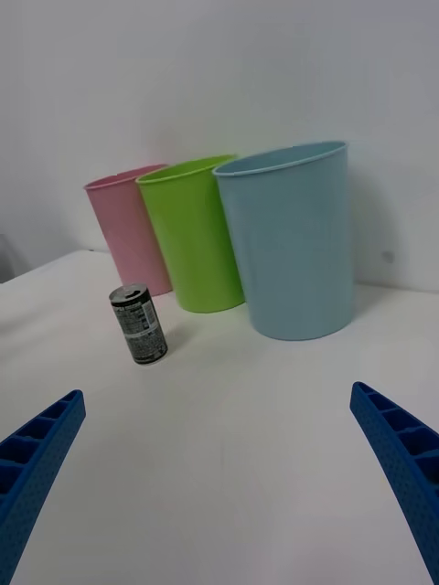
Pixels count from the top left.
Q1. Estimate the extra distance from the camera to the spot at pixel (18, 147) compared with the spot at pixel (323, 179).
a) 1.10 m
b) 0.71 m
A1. b

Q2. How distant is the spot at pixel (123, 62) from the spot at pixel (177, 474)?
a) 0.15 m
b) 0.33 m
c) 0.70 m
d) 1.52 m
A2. c

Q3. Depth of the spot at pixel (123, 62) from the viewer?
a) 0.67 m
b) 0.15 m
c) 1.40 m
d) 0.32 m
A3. a

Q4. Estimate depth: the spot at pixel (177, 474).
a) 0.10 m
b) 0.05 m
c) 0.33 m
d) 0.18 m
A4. c

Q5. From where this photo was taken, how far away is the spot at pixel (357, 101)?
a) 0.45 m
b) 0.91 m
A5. a

